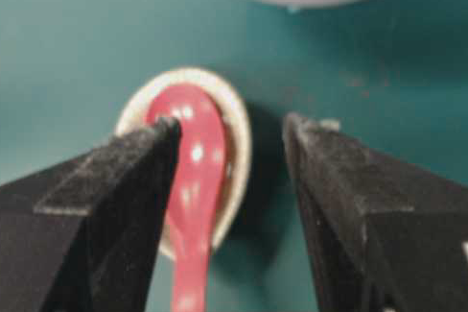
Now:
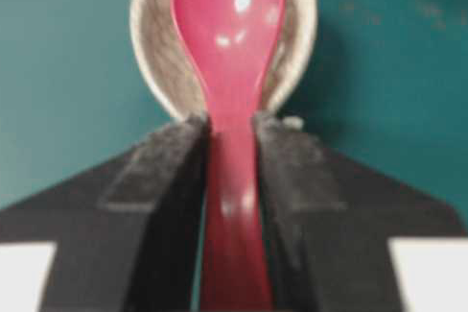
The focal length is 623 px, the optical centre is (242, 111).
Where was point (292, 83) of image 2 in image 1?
[236, 204]
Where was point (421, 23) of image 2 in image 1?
[349, 96]
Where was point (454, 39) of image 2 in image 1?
[377, 106]
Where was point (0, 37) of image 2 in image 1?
hidden
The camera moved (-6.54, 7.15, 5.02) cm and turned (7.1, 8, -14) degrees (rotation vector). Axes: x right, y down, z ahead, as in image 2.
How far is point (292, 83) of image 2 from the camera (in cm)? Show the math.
Match in image 1: (236, 204)
Lens distortion: small
Without the rotation = (236, 204) rotated by (-7.1, -8, 14) degrees = (115, 271)
Parallax in y = 271 - 83 = 188 px
Pixels from centre = 271 - 111 = 160 px
Depth = (focal length * move down - pixels from centre * move ahead) / parallax = (623 * 7.15 - 160 * 5.02) / 188 = (4454.45 - 803.2) / 188 = 3651.25 / 188 = 19.4 cm
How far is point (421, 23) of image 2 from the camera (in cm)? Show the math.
Match in image 1: (349, 96)
Lens distortion: small
Without the rotation = (349, 96) rotated by (-7.1, -8, 14) degrees = (253, 188)
Parallax in x = 253 - 421 = -168 px
Pixels from centre = 253 - 242 = 11 px
Depth = (focal length * move right - pixels from centre * move ahead) / parallax = (623 * (-6.54) - 11 * 5.02) / (-168) = (-4074.42 - 55.22) / (-168) = -4129.64 / (-168) = 24.6 cm
